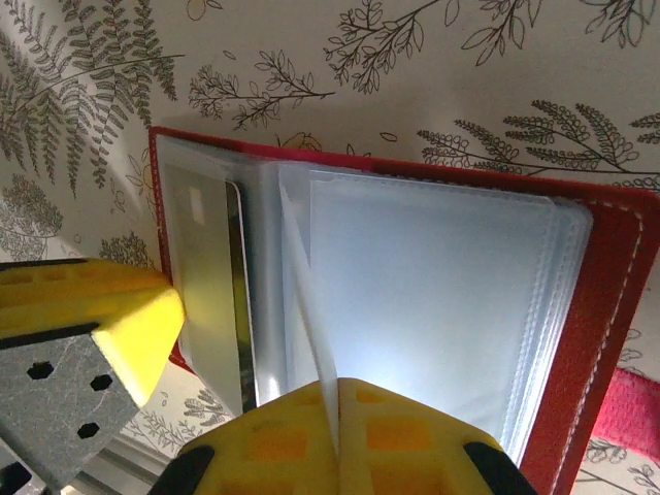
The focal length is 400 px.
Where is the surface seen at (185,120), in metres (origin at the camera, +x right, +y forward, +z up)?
(-0.056, 0.151, 0.048)

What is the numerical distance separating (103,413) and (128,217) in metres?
0.085

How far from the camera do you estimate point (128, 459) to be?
230 millimetres

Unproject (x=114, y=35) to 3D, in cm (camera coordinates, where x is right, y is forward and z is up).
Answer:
(-8.7, 15.8, 8.4)

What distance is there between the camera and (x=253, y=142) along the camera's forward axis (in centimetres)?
13.8

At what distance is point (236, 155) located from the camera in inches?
5.10

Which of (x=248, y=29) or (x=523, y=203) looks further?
(x=248, y=29)

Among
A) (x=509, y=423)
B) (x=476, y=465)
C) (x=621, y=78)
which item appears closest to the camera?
(x=476, y=465)

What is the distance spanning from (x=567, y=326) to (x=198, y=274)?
4.58 inches

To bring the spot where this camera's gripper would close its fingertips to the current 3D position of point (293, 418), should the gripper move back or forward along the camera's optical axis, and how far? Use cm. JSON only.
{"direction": "back", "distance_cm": 2.1}

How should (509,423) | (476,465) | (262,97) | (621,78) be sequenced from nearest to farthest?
1. (476,465)
2. (621,78)
3. (509,423)
4. (262,97)

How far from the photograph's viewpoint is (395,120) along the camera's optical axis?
0.374 ft

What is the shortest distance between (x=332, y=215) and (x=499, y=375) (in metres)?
0.065

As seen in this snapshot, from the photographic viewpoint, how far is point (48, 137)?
0.639 feet

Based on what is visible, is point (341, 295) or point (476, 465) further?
point (341, 295)

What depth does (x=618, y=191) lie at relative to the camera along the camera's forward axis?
0.298 feet

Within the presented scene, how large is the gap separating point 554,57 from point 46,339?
154 millimetres

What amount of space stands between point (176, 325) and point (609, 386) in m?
0.141

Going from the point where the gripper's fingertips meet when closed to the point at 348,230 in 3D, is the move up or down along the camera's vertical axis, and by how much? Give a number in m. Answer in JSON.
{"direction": "up", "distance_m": 0.041}

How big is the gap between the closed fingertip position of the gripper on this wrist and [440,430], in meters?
0.031

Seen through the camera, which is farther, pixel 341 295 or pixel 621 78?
pixel 341 295

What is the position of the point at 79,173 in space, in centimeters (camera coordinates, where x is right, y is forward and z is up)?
(-12.0, 18.9, 3.5)

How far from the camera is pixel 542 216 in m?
0.095

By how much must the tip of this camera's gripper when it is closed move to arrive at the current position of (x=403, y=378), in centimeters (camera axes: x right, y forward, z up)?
(2.0, 2.9, -0.5)

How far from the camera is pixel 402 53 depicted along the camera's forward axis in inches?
4.29

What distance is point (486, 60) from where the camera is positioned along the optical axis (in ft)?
0.328
